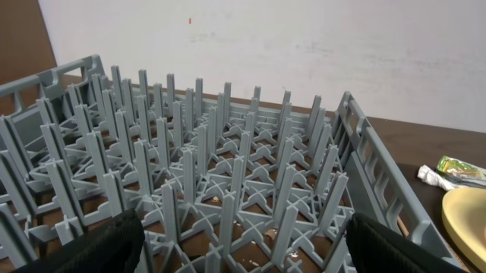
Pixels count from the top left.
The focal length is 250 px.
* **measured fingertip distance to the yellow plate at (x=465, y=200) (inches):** 16.2
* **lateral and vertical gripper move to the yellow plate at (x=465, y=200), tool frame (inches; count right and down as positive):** (12.5, 6.5)
